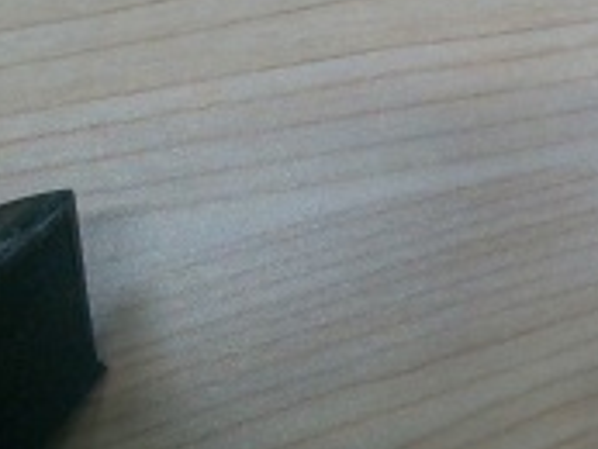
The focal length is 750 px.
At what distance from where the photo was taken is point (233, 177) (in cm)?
13.0

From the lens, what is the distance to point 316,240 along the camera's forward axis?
0.415ft

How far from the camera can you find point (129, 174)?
13.2cm

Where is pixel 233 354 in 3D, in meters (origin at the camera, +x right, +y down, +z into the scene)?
(-0.010, 0.021, 0.122)

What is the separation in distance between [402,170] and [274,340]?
36 mm

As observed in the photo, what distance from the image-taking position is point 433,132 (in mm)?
131

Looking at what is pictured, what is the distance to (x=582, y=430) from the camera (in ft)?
0.379

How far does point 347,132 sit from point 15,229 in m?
0.064

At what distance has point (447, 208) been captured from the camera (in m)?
0.127

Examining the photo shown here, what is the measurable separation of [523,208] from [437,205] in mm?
15

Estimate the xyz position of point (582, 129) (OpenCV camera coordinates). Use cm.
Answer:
(5.1, -1.7, 13.0)

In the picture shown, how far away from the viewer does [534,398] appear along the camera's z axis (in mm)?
117

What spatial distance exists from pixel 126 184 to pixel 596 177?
3.20 inches

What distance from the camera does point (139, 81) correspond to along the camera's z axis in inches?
5.38

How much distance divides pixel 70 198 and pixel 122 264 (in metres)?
0.038

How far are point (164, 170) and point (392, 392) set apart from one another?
0.175 ft

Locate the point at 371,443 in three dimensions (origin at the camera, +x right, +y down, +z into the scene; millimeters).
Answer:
(12, 34, 117)

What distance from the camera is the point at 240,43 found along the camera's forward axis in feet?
0.453
